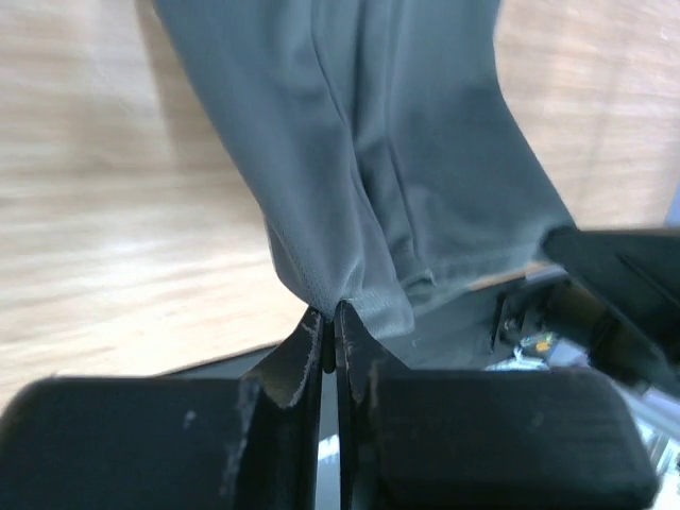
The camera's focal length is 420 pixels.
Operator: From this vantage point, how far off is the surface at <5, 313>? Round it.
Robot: That's 8 in.
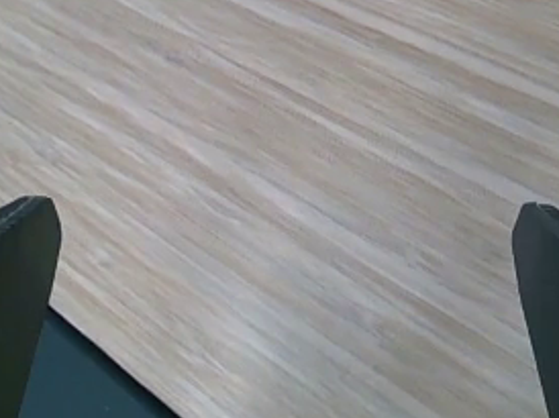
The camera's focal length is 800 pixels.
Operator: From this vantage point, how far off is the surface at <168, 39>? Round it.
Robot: That's 11 in.
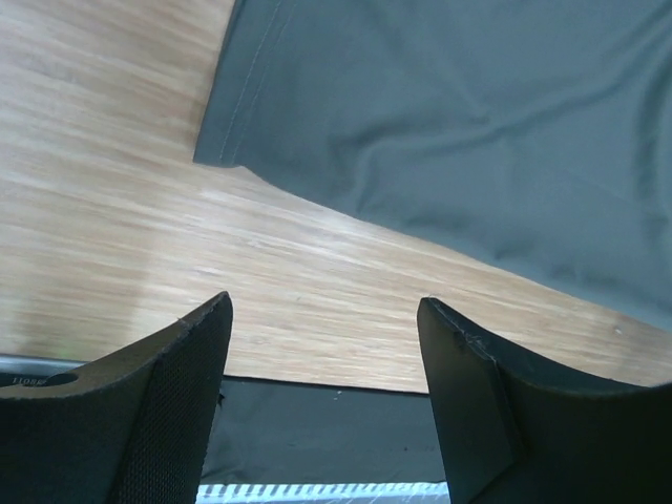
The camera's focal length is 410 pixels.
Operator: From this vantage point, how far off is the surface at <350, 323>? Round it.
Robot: That's 11 in.
